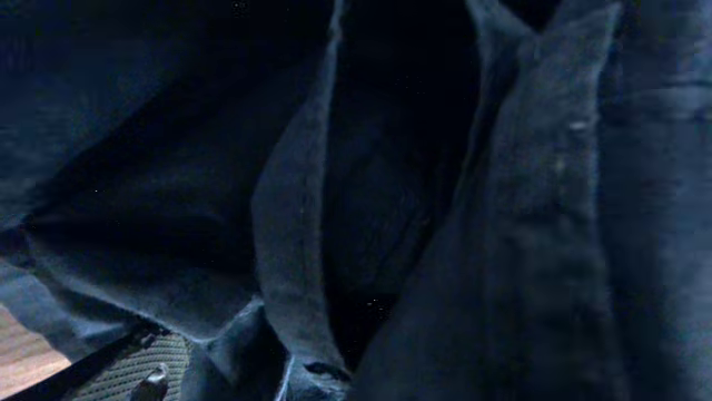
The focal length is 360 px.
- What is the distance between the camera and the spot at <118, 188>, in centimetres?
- About 8.1 centimetres
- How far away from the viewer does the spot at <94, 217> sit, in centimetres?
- About 8.2 centimetres
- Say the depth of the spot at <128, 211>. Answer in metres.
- About 0.082 metres
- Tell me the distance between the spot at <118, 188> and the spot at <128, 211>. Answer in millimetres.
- About 5 millimetres
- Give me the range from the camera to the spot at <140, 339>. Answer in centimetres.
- About 7.7 centimetres
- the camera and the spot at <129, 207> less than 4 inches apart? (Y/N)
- Y
